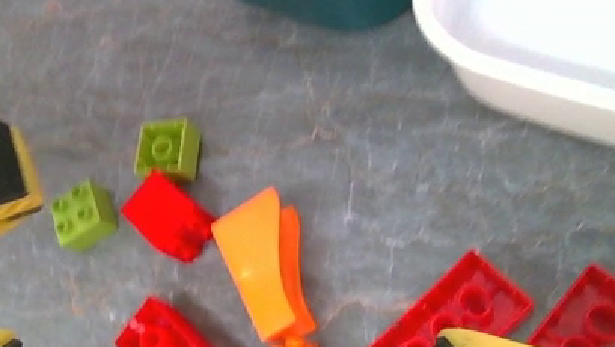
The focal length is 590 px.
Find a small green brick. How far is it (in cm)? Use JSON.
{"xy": [85, 216], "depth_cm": 35.1}
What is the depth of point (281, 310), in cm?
26.6
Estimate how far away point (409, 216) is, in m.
0.289
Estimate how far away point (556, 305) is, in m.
0.226
